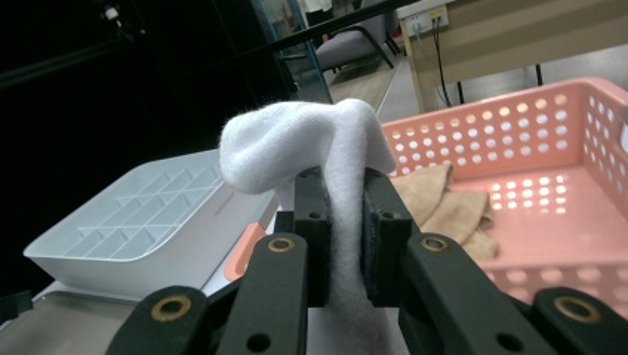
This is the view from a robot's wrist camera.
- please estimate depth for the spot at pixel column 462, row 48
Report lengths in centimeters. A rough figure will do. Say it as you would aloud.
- one hundred thirty-nine centimetres
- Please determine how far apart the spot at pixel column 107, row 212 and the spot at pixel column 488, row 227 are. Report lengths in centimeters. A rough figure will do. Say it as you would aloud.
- fifty-eight centimetres
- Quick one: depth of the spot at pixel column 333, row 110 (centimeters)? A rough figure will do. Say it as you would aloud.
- nine centimetres
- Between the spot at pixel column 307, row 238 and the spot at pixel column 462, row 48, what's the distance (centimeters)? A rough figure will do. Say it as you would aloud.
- one hundred fifty-eight centimetres
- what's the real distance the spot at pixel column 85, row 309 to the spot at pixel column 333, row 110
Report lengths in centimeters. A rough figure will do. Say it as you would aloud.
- forty-eight centimetres
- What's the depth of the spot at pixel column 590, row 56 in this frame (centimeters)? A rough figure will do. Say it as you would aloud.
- one hundred ninety-two centimetres
